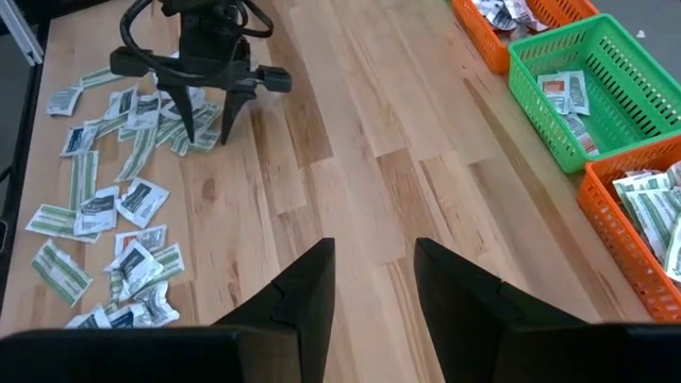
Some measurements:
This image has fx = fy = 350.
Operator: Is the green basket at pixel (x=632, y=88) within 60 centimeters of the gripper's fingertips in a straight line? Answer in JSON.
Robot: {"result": true}
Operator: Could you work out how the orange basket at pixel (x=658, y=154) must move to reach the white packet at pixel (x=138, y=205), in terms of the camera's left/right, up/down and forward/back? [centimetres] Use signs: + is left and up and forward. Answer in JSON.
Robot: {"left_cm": 52.8, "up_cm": -5.0, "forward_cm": 9.6}
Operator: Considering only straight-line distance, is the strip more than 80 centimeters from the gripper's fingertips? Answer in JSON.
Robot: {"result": false}
